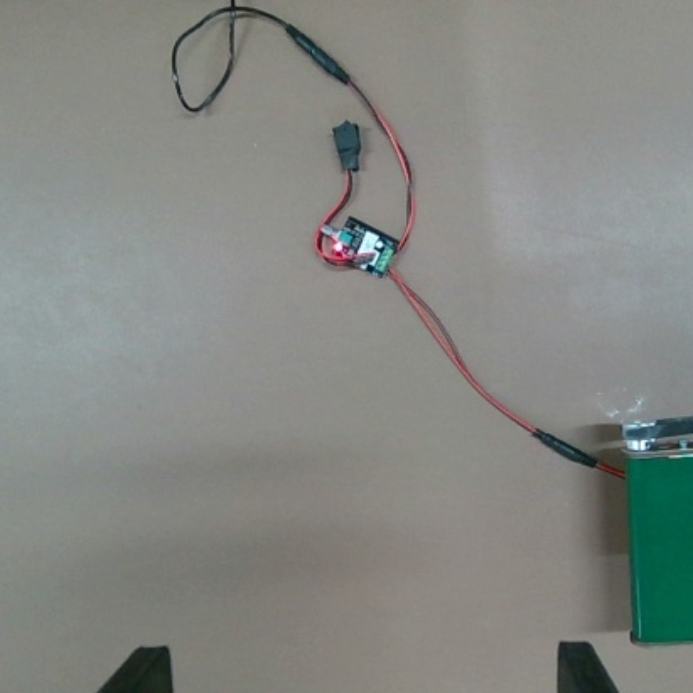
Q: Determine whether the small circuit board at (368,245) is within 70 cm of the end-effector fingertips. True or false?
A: True
